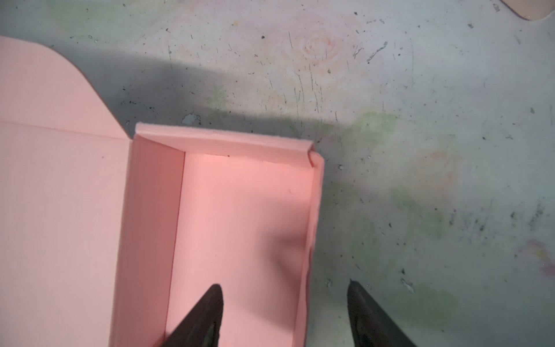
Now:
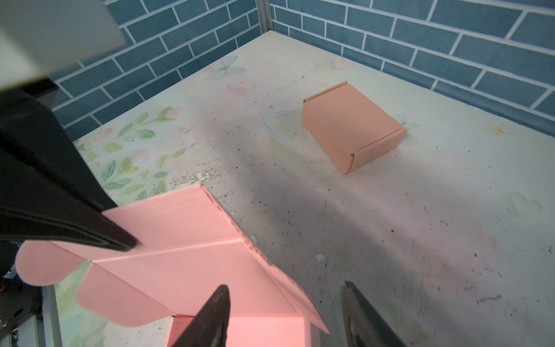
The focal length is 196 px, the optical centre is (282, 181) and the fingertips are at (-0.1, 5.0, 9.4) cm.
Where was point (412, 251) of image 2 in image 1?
[292, 47]
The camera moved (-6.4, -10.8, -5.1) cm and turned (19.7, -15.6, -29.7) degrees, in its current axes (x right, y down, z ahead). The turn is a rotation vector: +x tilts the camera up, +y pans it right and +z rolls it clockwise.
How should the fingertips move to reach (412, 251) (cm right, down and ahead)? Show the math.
Same point in image 1: (292, 47)
Lens distortion: small, but non-square pixels can throw off triangulation
Depth ≈ 25.6 cm
Right of the camera ≈ 17.0 cm
Down from the camera ≈ 8.5 cm
From the fingertips = (right, down, depth) − fingertips = (17.0, 8.5, 25.6) − (-0.1, 5.0, 9.4) = (17.1, 3.5, 16.2) cm
If I closed now, would that point be between the fingertips? no
